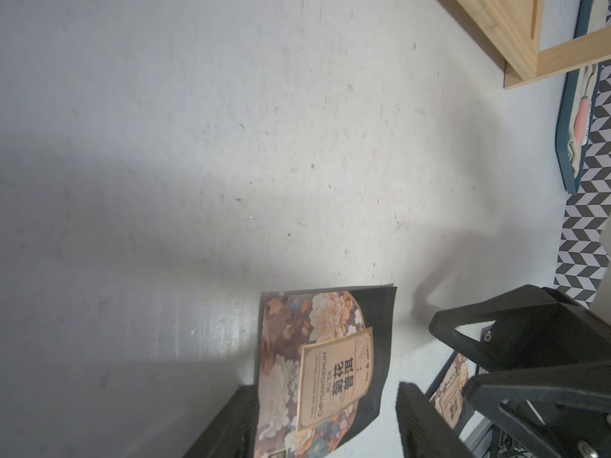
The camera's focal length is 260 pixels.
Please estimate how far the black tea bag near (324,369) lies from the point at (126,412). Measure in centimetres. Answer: 8.0 centimetres
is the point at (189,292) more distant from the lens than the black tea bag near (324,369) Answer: No
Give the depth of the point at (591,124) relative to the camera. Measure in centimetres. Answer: 54.8 centimetres
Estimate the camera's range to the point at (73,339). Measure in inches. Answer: 2.6 inches
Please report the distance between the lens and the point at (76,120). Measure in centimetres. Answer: 6.6 centimetres
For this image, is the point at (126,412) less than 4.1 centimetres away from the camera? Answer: No
